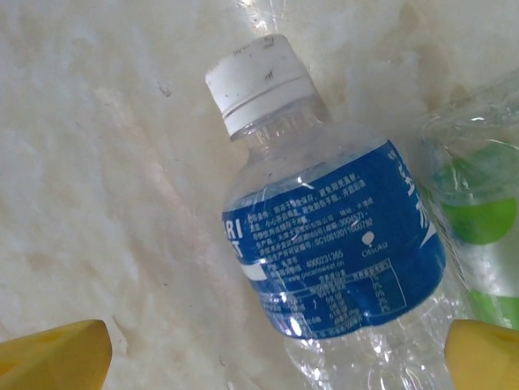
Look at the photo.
For the arm to point straight at the blue-labelled bottle seen at [337, 247], its up/down shift in the gripper's own frame is 2.2 cm up.
Relative to where the gripper currently aims, the green-labelled bottle seen at [496, 213] lies 6.0 cm right and 3.0 cm up.
Measured from the fingertips, the white cap is 7.2 cm away.
The lateral correction needed for the blue-labelled bottle seen at [337, 247] is to the right.
Along the camera's viewing axis, the blue-labelled bottle seen at [337, 247] is 9.3 cm out.
